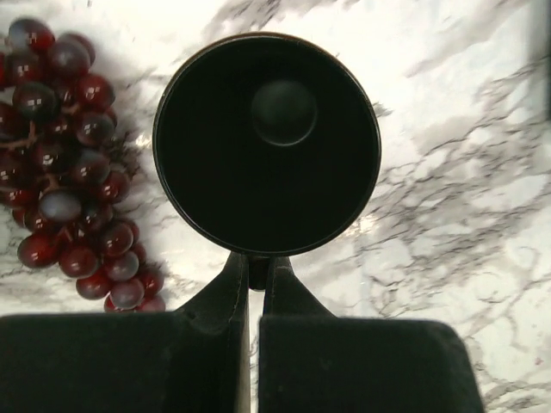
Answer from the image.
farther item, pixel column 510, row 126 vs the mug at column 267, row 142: pixel column 510, row 126
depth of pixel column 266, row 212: 13.4 cm
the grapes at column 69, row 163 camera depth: 18.0 cm
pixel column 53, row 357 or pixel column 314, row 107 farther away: pixel column 314, row 107
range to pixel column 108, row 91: 18.8 cm
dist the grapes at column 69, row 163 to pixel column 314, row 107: 13.3 cm
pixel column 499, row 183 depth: 28.5 cm
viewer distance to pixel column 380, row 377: 3.0 cm
